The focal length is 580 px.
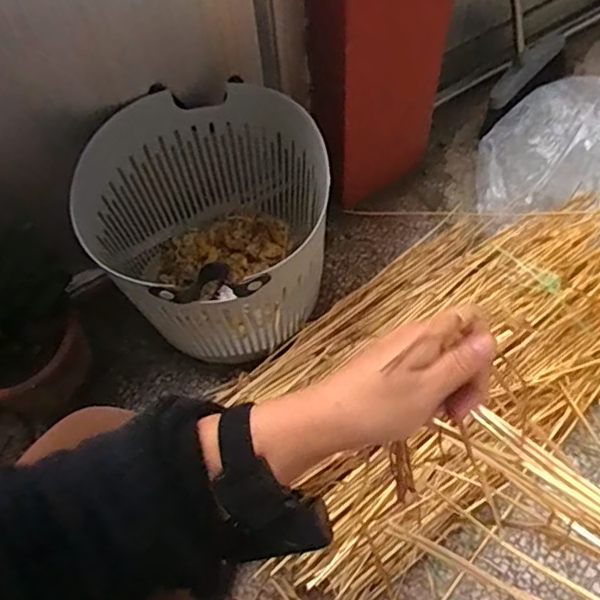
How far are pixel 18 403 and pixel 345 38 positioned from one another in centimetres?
68.7

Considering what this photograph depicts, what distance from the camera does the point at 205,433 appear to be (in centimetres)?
35.0

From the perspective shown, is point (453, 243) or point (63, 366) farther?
point (453, 243)

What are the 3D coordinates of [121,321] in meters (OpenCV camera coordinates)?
(-0.304, 0.038, 1.003)

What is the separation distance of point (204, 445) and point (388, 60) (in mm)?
751

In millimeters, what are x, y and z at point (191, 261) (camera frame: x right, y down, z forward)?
(-192, -68, 1040)

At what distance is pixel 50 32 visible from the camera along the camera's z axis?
2.553 ft

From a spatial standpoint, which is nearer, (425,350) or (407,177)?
(425,350)

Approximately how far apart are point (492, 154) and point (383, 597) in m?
0.804

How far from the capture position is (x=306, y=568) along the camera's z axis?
28.92 inches

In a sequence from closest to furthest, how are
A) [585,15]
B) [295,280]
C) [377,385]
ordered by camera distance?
[377,385] → [295,280] → [585,15]

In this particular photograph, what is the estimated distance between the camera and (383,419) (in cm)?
33.3

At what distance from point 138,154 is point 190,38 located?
0.613 feet

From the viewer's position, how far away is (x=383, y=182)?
44.83 inches

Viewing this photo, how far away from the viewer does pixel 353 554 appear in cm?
73.1

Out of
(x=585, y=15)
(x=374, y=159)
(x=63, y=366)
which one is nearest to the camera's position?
(x=63, y=366)

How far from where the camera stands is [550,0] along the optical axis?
1328 mm

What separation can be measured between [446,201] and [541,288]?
0.315 m

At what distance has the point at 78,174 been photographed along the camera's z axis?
2.624ft

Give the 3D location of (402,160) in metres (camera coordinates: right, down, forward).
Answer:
(0.196, -0.266, 1.119)

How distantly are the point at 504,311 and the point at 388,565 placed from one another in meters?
0.409

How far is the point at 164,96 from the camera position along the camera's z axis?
874 millimetres
